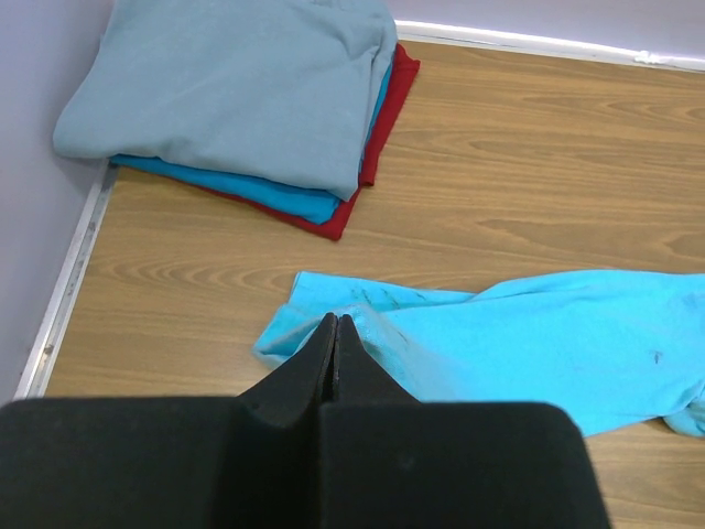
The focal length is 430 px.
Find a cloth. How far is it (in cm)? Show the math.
Pixel: (202, 77)
Edges: (96, 58), (375, 101)
Size in pixels = √((375 - 96)² + (101 - 58)²) = 282 px
Actual size ≈ 26.7 cm
Depth = focal length · actual size / size in pixels = 430 · 26.7 / 282 = 40.7 cm
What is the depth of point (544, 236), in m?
0.418
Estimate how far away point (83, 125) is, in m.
0.378
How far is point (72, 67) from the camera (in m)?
0.410
